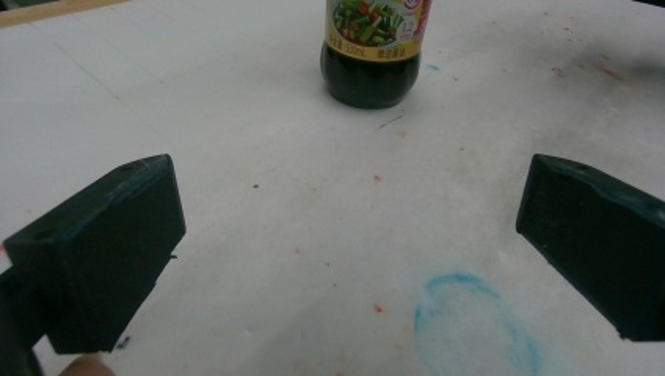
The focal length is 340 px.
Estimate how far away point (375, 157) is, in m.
0.194
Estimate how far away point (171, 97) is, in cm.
22.3
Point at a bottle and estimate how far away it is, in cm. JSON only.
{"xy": [375, 27], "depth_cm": 18.4}
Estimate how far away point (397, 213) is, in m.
0.167
